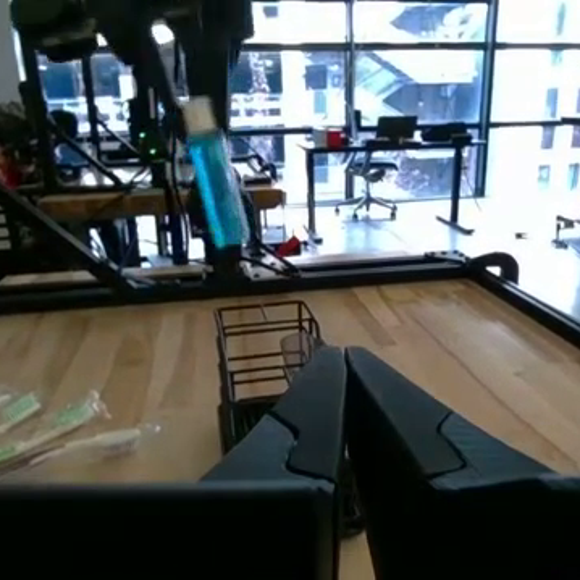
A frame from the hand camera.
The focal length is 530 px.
**Checking: how far is the tube at <212, 176> from my camera right now? No need to be exact.**
It's about 12 inches away.

**Determine whether the organiser at <262, 367> is positioned to the right of the gripper in the frame.**
no

**Compared with the jaws, is the tube at <212, 176> on the left or the right?**
Easy: left.

**distance from camera to the organiser at <262, 367>? No need to be exact.**
21 inches, roughly.

